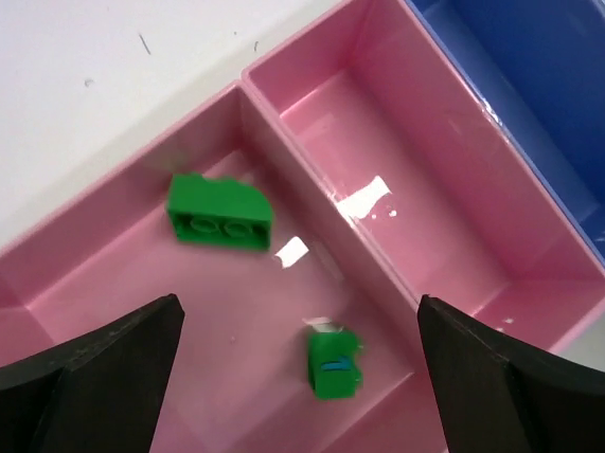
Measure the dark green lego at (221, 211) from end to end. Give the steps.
True size ≈ 4.8 cm
Edges: (168, 205), (273, 218)
Apparent size = sqrt((273 - 168)^2 + (218 - 205)^2) = 106 px
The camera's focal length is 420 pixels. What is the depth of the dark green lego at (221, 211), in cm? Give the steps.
Distance from the camera = focal length * true size / apparent size = 420 * 4.8 / 106 = 19.0 cm
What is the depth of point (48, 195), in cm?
21.6
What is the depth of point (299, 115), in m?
0.230
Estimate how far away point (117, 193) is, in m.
0.168
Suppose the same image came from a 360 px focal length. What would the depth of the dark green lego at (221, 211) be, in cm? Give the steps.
Distance from the camera = focal length * true size / apparent size = 360 * 4.8 / 106 = 16.3 cm
